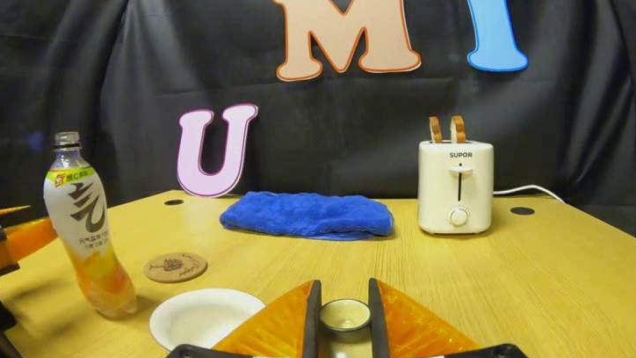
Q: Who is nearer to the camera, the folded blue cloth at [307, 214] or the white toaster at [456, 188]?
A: the white toaster
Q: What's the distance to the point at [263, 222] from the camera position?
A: approximately 53.2 cm
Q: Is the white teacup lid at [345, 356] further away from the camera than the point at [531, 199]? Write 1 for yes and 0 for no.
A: 0
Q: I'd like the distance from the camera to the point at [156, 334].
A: approximately 15.1 cm
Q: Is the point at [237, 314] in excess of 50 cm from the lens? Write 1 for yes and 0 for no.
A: 0
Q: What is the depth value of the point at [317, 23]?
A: approximately 68.3 cm
